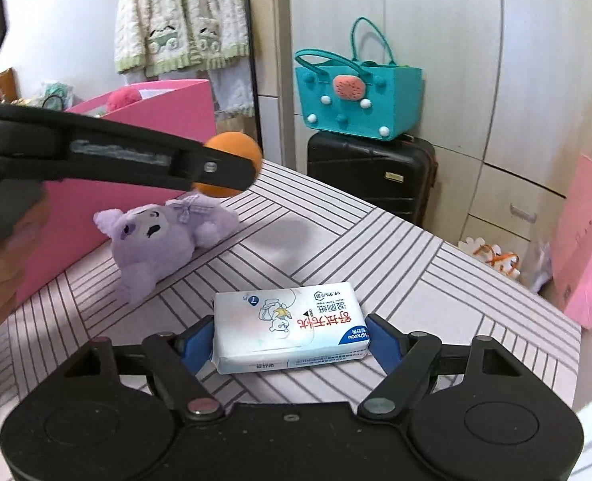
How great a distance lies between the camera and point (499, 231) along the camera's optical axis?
80.8 centimetres

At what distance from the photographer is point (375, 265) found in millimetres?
212

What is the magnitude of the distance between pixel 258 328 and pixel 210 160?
3.03 inches

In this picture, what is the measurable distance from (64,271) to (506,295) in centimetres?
36.9

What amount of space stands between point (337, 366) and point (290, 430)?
0.11 meters

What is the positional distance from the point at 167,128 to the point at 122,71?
952mm

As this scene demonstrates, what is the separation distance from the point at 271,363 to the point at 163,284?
0.12 metres

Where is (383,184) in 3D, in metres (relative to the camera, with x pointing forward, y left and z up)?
(0.758, -0.231, 0.150)

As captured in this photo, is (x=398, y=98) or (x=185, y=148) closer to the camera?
(x=185, y=148)

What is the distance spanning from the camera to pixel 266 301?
0.473ft

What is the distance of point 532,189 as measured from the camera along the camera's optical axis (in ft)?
2.20

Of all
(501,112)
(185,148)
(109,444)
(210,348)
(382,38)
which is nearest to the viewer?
(109,444)

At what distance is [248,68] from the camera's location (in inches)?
45.96

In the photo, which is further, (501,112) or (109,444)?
(501,112)

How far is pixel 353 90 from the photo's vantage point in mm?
674

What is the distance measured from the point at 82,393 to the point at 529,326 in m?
0.24

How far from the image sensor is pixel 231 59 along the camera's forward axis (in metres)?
1.08

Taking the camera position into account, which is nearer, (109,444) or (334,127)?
(109,444)

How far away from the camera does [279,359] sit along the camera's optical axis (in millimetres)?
124

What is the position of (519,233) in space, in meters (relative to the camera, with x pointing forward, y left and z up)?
(0.760, -0.718, 0.033)

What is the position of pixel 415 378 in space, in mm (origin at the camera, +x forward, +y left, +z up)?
(65, -30, -34)

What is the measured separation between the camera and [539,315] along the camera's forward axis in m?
0.17

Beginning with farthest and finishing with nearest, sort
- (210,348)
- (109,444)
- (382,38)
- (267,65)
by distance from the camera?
(267,65)
(382,38)
(210,348)
(109,444)
